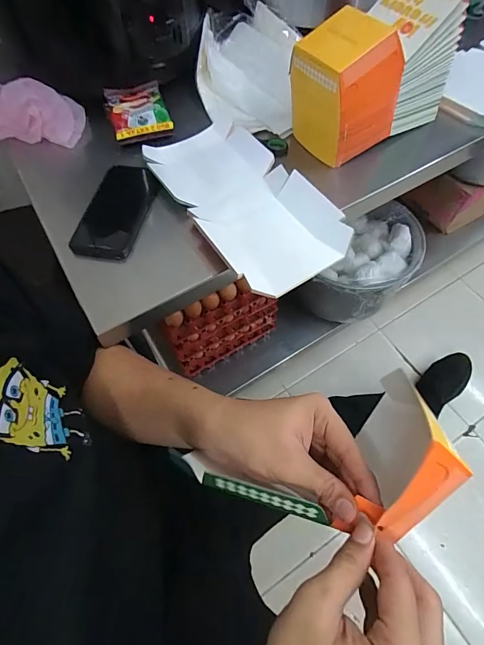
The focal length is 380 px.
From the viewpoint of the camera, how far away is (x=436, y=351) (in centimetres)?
124.9

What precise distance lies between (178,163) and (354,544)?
0.531 metres

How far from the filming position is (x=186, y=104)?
627mm

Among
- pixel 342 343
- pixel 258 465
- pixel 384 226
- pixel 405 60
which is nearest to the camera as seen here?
pixel 258 465

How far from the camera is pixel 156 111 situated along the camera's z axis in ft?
1.954

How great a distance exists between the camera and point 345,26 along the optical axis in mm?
452

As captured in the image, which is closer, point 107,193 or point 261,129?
point 107,193

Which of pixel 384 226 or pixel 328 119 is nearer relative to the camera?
pixel 328 119

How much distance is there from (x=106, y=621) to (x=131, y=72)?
2.464 ft

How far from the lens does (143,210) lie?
0.532 meters

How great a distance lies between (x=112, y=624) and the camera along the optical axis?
356 millimetres

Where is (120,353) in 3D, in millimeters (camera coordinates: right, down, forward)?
(-148, 36, 462)

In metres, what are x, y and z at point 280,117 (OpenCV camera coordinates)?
(0.062, -0.334, 0.597)

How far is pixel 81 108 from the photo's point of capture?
2.064 ft

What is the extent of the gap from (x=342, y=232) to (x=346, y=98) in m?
0.169

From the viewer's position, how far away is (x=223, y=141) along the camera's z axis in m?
0.593

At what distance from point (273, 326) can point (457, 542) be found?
2.391 feet

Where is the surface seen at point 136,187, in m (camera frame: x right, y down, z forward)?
(-0.155, -0.201, 0.549)

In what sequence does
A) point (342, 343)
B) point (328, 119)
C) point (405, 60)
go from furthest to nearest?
point (342, 343), point (328, 119), point (405, 60)

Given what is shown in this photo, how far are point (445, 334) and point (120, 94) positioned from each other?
1.182 meters

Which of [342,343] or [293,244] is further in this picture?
[342,343]

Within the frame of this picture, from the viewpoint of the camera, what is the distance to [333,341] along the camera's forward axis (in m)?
1.286

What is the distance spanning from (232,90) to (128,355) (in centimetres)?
49.3
